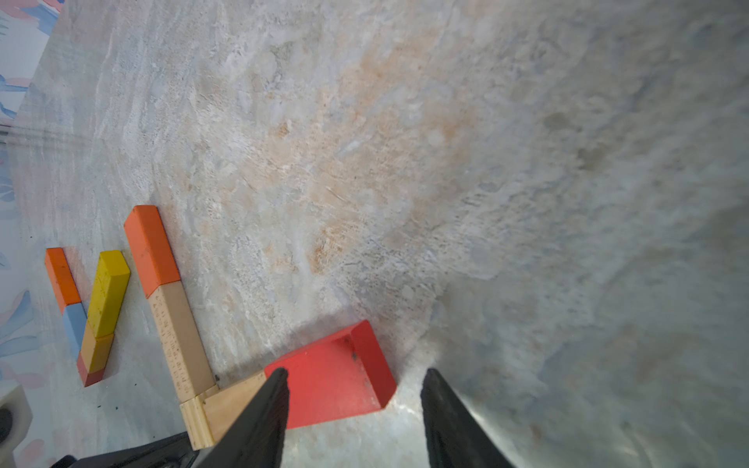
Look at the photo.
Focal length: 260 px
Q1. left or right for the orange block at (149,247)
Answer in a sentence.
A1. Relative to my fingers, the orange block at (149,247) is on my left.

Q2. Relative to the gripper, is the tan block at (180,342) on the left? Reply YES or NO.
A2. YES.

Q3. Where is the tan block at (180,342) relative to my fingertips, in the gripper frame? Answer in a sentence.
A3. The TCP reaches the tan block at (180,342) after a tool-frame translation of 0.122 m to the left, 0.054 m down and 0.066 m forward.

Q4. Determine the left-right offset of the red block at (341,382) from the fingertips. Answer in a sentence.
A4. The lateral move that lines the hand up with the red block at (341,382) is 0.007 m to the left.

